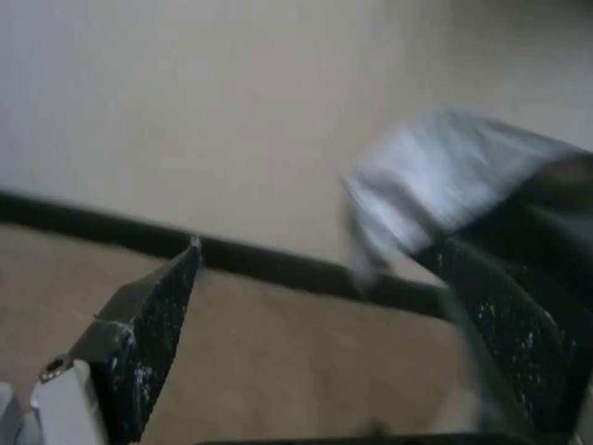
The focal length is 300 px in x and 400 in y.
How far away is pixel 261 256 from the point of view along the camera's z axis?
53.5 cm

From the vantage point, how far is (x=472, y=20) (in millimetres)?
375

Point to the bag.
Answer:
[445,178]
